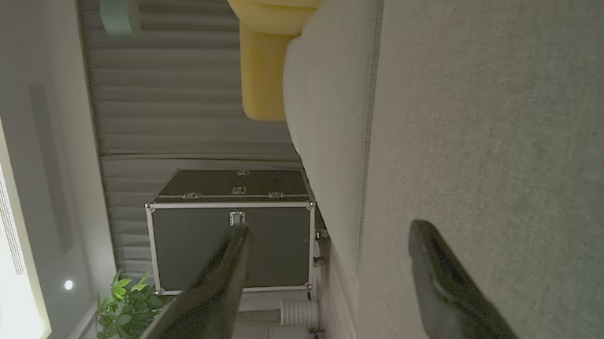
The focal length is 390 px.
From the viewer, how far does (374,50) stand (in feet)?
1.865

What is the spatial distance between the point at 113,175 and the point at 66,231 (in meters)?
0.638

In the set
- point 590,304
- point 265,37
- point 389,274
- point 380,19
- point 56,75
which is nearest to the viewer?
point 590,304

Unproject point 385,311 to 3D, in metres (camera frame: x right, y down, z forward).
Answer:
(0.068, 0.116, 0.303)

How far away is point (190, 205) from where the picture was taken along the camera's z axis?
2.700m

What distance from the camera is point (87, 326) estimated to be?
11.743 ft

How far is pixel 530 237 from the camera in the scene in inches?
5.63

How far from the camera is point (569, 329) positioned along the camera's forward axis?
0.121 metres

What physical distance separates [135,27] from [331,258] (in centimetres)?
224.9

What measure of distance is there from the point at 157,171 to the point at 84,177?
62.9cm

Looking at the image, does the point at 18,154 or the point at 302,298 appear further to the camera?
the point at 302,298

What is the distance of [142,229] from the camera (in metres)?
3.874

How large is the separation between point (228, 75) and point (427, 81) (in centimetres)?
348.5

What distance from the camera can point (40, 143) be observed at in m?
3.261

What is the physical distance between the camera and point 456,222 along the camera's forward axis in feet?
0.651

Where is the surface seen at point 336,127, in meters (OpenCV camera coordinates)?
(0.062, -0.073, 0.695)

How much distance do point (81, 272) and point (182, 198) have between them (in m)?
1.799

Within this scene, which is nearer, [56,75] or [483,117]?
[483,117]

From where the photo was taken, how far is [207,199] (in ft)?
9.115

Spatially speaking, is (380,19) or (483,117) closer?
(483,117)

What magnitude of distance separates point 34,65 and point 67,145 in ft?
2.311

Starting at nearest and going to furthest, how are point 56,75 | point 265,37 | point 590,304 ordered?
point 590,304 < point 265,37 < point 56,75

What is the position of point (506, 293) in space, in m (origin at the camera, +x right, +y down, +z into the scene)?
(0.086, 0.052, 0.154)
